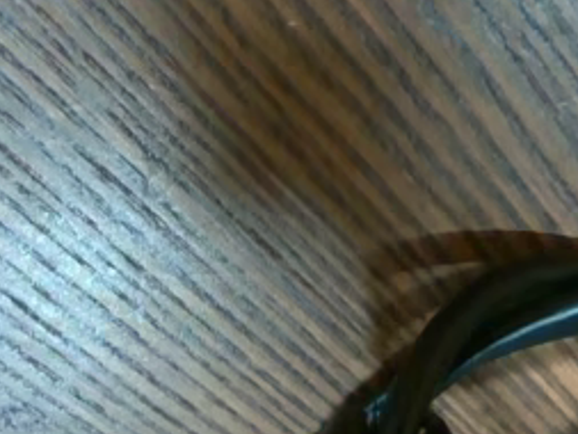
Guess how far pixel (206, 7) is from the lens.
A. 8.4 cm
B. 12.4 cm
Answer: A
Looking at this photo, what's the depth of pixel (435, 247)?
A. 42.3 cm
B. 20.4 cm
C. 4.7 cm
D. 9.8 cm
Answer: D
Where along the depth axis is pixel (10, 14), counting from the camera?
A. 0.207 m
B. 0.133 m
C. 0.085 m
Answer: C
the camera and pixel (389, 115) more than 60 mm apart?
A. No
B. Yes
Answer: B
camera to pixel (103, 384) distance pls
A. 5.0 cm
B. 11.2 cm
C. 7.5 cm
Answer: B
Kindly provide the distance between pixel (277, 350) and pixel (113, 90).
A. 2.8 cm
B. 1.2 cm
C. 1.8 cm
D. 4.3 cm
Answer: D
